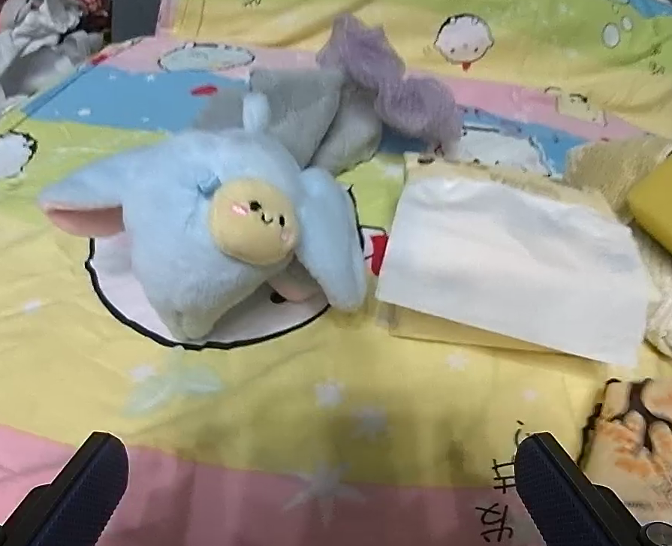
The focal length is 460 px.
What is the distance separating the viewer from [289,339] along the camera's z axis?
0.641 ft

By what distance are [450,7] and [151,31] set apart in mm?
380

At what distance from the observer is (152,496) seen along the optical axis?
13.5 cm

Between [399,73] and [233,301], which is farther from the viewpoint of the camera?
[399,73]

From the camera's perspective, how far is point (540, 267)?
16.5 cm

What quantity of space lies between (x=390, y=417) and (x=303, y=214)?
0.275 ft

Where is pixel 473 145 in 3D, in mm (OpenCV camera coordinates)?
(111, -104, 353)

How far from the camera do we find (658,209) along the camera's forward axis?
0.198 metres

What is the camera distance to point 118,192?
150 millimetres

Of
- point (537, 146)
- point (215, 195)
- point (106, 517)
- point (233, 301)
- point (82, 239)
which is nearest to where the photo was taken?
point (106, 517)

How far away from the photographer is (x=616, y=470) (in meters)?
0.144

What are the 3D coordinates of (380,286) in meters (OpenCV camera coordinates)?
(0.016, 0.005, 0.172)

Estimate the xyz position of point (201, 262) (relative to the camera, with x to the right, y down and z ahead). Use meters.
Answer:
(-0.041, -0.003, 0.139)

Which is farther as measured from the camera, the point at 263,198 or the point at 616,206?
the point at 616,206

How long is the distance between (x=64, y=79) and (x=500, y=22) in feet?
1.649

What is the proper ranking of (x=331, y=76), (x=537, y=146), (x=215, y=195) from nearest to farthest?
(x=215, y=195) → (x=331, y=76) → (x=537, y=146)

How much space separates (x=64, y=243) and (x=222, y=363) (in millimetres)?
116

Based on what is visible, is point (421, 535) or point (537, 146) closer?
point (421, 535)

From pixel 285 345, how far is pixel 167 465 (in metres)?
0.071

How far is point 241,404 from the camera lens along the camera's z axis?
0.168 m

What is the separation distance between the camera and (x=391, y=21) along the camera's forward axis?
50.8 centimetres

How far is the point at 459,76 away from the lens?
0.503m

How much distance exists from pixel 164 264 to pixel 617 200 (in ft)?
0.770
